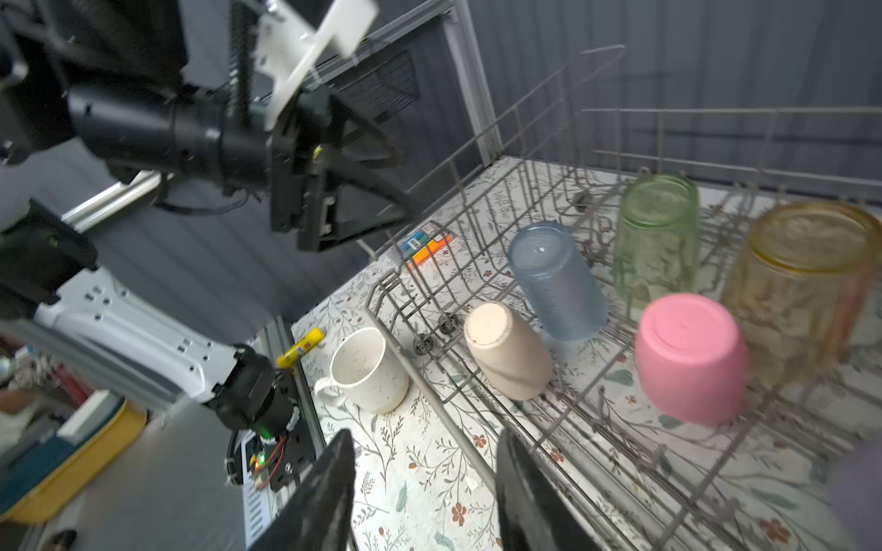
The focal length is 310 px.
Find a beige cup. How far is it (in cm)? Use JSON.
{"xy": [506, 347], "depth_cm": 29.8}
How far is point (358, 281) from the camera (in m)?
0.738
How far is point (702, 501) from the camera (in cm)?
27.2
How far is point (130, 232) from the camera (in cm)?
58.2
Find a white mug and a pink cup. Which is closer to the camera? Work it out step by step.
White mug: pixel (365, 352), depth ≈ 48.9 cm
Pink cup: pixel (690, 345), depth ≈ 23.1 cm
Comparison: 23.1 < 48.9
Answer: pink cup
